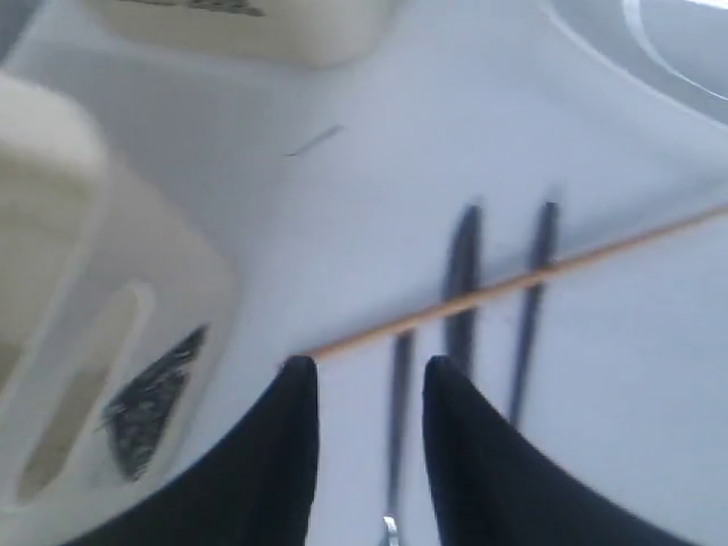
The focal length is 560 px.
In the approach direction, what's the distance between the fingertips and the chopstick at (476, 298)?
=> 163 mm
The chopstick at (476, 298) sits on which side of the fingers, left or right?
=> right
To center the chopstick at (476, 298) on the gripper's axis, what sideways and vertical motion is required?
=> 58 mm right, 55 mm down
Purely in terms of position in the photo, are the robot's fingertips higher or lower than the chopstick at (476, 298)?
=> lower
